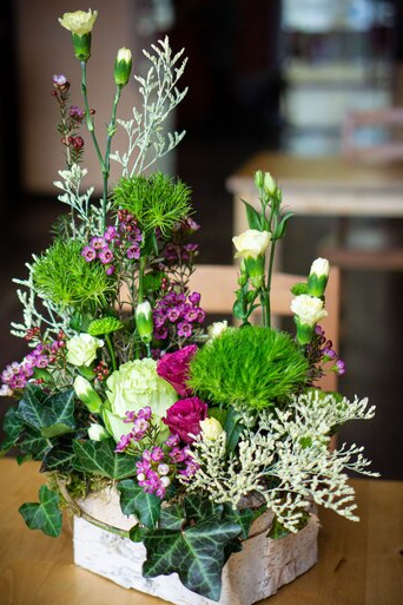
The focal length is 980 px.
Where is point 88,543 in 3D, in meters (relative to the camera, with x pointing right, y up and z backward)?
(-0.13, -0.27, -1.10)

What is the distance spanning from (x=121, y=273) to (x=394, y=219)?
3.97 m

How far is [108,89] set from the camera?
6570 millimetres

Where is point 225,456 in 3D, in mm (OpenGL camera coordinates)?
(24, -153, -975)

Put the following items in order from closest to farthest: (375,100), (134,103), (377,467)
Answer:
(377,467) < (134,103) < (375,100)

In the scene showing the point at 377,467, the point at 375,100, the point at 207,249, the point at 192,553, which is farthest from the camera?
the point at 375,100

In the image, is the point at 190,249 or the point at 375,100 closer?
the point at 190,249

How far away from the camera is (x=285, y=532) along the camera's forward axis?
102cm

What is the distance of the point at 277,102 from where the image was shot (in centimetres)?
1049

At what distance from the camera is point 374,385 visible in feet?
11.6

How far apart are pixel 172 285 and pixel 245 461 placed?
0.82 ft

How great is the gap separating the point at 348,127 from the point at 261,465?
10.4 ft

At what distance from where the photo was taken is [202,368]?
94 centimetres

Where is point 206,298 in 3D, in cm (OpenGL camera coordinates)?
(1, 1, -170)

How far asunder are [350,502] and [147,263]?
468 mm

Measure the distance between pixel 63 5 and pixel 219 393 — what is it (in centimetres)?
610

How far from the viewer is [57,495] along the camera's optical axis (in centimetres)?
107

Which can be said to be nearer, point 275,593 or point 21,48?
point 275,593

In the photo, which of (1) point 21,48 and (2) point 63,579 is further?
(1) point 21,48

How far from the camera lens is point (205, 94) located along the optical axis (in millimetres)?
9980

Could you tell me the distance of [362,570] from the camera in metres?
1.14

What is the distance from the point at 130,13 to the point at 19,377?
18.9 ft

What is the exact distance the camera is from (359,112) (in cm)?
402
